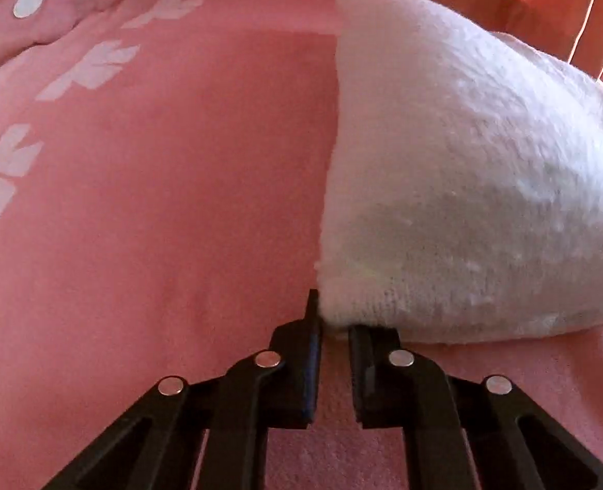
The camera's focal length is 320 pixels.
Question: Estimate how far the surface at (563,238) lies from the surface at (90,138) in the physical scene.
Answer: approx. 273 mm

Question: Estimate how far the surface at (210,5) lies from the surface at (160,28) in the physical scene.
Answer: approx. 75 mm

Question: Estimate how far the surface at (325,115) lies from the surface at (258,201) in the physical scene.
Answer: approx. 84 mm

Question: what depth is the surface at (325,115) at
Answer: approx. 202 mm

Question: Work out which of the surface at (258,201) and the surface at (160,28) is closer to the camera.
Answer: the surface at (258,201)

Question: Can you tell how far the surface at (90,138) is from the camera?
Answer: approx. 182 mm

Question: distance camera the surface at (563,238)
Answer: approx. 86 mm

